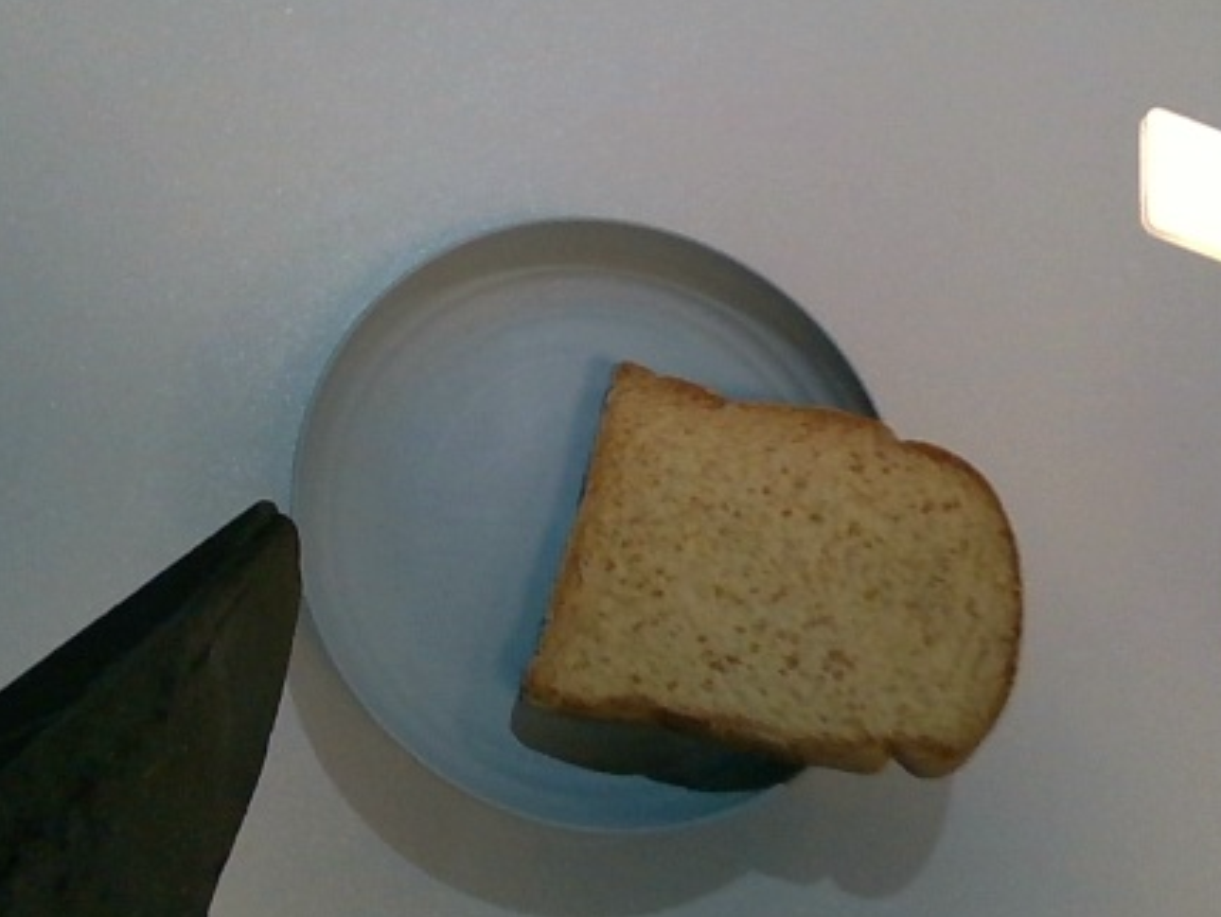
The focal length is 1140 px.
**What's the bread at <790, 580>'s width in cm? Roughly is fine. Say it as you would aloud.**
Fourteen centimetres

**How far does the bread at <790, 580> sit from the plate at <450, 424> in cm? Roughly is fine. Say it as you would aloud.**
Twelve centimetres

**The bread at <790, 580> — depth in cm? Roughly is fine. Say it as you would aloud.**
Thirty-four centimetres

